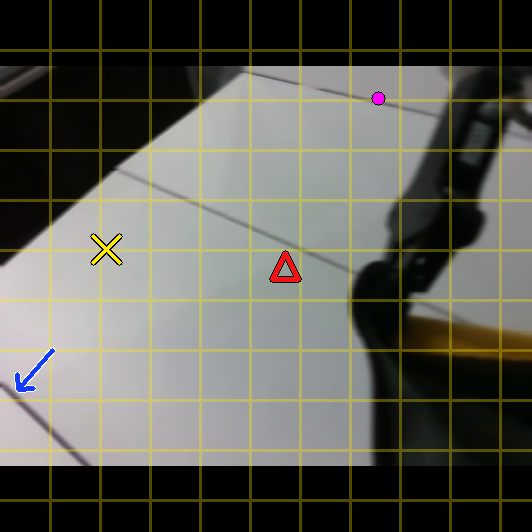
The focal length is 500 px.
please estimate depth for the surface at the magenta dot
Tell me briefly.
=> Roughly 33.7 inches.
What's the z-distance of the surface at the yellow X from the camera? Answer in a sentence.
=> It's about 30.6 inches away.
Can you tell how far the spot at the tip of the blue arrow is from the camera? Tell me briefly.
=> Maybe 25.9 inches.
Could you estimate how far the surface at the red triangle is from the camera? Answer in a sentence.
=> The depth is 27.1 inches.
